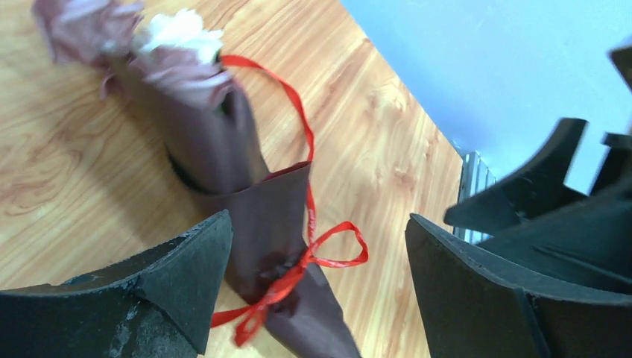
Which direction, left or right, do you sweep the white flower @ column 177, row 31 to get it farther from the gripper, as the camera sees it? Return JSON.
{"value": "left"}
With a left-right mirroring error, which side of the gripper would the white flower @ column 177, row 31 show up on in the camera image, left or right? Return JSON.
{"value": "right"}
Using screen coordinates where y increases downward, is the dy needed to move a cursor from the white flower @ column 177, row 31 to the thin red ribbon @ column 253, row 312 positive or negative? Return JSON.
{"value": "positive"}
